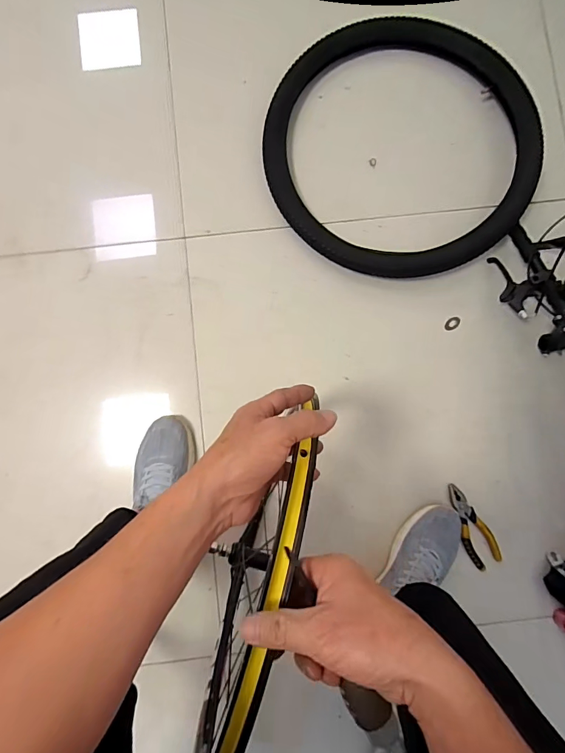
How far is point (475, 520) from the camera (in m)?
0.76
